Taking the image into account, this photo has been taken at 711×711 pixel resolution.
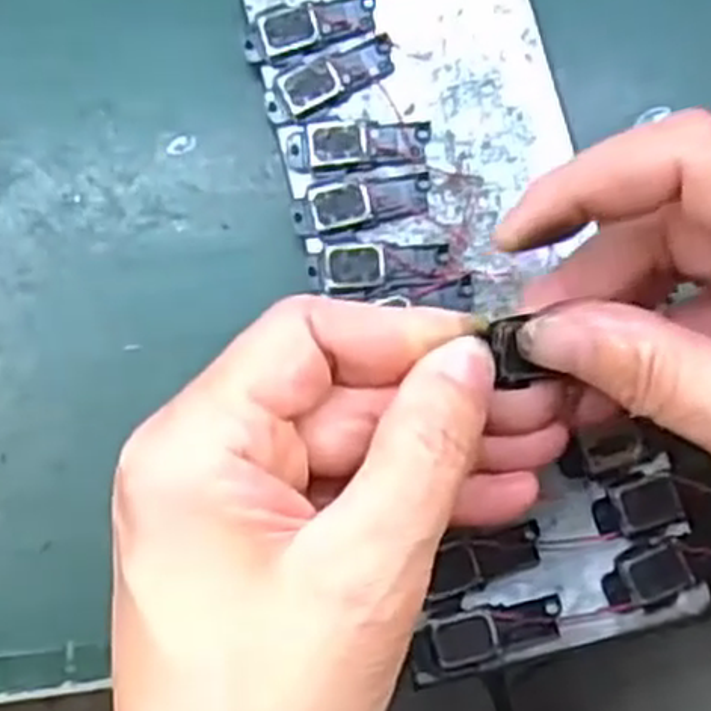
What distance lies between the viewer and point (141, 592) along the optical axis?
0.210 m

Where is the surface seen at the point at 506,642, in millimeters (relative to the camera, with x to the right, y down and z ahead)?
(40, 75, 287)

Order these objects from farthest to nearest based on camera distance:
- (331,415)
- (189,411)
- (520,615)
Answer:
(520,615) → (331,415) → (189,411)

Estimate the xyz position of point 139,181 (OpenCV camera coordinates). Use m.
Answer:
(-0.063, -0.051, 0.313)

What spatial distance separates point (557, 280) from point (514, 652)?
0.103 meters

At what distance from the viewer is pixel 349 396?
0.240 metres

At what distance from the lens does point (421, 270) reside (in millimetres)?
301

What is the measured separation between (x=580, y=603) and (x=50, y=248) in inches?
7.01

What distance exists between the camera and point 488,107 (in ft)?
1.009

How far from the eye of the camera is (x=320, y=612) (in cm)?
20.5

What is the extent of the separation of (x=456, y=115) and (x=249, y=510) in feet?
0.479

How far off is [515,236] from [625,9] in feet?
0.418

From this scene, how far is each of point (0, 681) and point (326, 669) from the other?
134mm

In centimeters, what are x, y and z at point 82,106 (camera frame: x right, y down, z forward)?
(-8.1, -7.4, 31.7)

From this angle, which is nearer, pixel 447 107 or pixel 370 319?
pixel 370 319

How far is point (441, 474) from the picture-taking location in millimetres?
218

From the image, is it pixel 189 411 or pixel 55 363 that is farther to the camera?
pixel 55 363

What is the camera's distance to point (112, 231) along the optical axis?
31.2 centimetres

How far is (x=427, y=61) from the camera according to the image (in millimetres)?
308

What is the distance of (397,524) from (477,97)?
0.146 meters

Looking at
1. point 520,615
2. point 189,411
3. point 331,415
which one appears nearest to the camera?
point 189,411

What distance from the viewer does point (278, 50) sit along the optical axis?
0.306 m

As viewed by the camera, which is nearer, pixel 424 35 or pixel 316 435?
pixel 316 435
